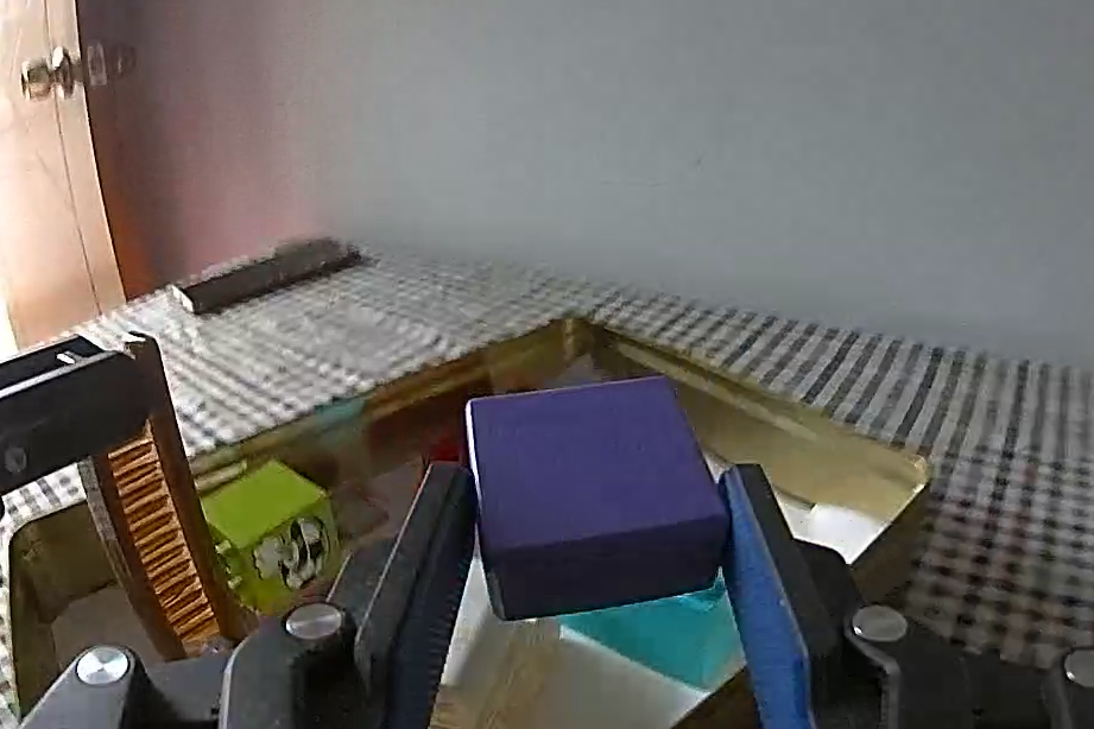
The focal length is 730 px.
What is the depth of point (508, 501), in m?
0.10
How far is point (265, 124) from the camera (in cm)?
70.1
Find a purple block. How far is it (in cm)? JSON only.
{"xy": [598, 502], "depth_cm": 9.8}
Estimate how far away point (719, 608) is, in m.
0.18
